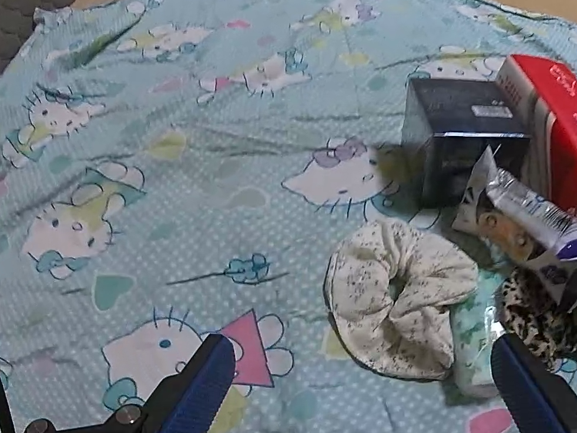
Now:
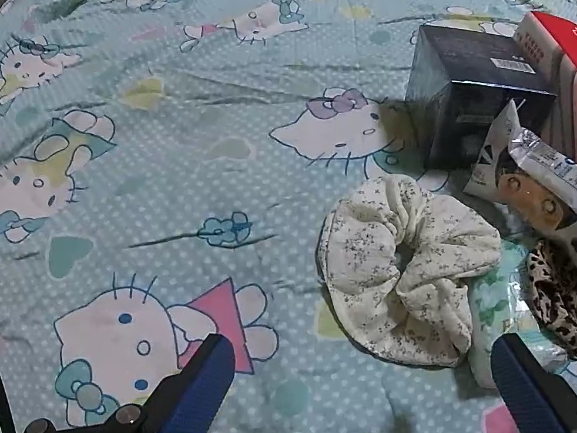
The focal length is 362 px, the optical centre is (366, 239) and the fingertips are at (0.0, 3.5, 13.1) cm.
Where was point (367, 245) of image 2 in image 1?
[365, 280]
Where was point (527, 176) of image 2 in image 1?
[502, 214]
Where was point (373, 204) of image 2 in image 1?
[370, 245]
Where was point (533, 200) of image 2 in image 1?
[507, 235]
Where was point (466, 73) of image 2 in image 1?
[448, 124]
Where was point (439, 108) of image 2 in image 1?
[427, 155]
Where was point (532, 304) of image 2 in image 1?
[505, 325]
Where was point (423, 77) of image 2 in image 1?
[415, 124]
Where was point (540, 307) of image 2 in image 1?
[512, 327]
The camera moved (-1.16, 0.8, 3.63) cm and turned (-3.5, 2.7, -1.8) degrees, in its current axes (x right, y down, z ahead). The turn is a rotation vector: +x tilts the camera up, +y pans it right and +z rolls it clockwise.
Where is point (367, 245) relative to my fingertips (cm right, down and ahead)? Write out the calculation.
In image 1: (365, 280)
Lens distortion: small
Without the rotation = (365, 280) rotated by (3.5, -2.7, 1.8) degrees = (347, 257)
Disparity in x = 347 - 367 = -20 px
Pixels from centre = 347 - 366 = -19 px
Depth = (focal length * move right - pixels from centre * move ahead) / disparity = (362 * (-1.16) - (-19) * 3.63) / (-20) = (-419.92 - (-68.97)) / (-20) = -350.95 / (-20) = 17.5 cm
Right of the camera = (x - centre x) * depth / focal length = (367 - 366) * 17.5 / 362 = 0.0 cm
Down from the camera = (y - centre y) * depth / focal length = (245 - 239) * 17.5 / 362 = 0.3 cm
From the fingertips = (right, down, depth) - fingertips = (0.0, 0.3, 17.5) - (0.0, 3.5, 13.1) = (0.0, -3.2, 4.4) cm
Would the fingertips close on that exact spot? no
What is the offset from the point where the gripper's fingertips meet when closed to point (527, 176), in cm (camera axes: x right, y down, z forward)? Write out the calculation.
In image 1: (502, 214)
Lens distortion: too large to triangulate
Depth by eye ~ 17.7 cm
Right of the camera ~ 8.6 cm
Down from the camera ~ -3.4 cm
From the fingertips = (right, down, depth) - fingertips = (8.6, -3.4, 17.7) - (0.0, 3.5, 13.1) = (8.6, -6.9, 4.6) cm
Would the fingertips close on that exact spot? no
